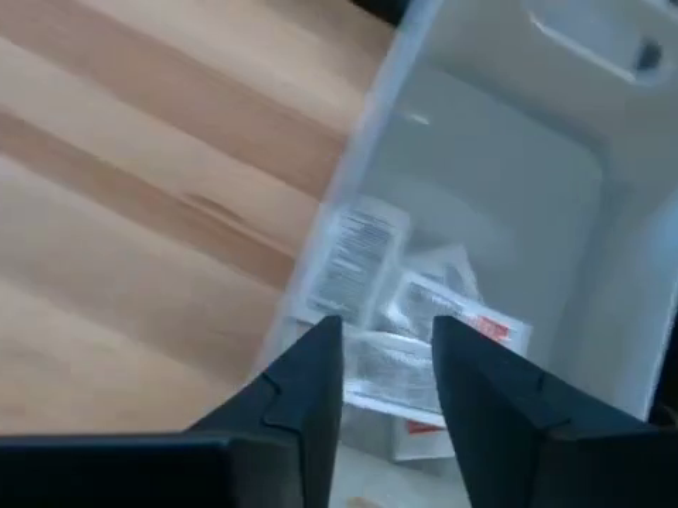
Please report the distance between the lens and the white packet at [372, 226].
20.3 centimeters
